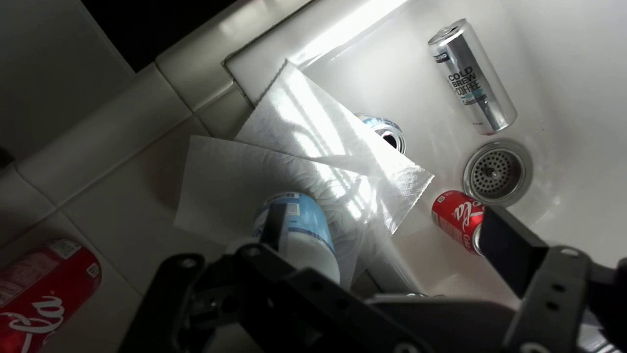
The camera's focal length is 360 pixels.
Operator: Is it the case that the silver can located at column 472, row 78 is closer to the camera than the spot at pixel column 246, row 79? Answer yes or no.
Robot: no
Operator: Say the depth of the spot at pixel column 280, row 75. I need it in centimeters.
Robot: 31.0
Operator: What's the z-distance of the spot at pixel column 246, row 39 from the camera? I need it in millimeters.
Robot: 300
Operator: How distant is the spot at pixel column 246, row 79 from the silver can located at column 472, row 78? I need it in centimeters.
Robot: 31.8
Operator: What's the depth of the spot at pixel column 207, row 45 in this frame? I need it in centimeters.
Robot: 29.6
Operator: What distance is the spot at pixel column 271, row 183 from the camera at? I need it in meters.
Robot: 0.331
